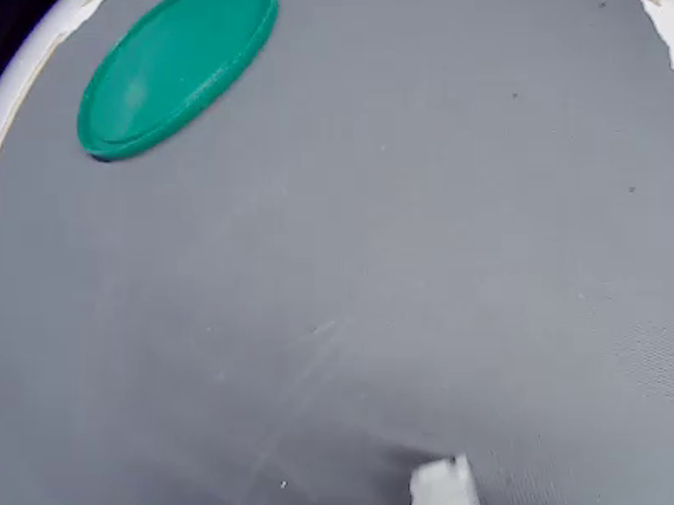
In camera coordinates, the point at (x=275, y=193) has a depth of 10.9 centimetres.
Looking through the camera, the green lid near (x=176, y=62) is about 12.7 centimetres away.
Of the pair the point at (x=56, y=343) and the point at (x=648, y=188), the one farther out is the point at (x=56, y=343).
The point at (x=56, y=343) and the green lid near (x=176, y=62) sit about 10.0 centimetres from each other.
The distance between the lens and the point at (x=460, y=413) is 8.9 centimetres.
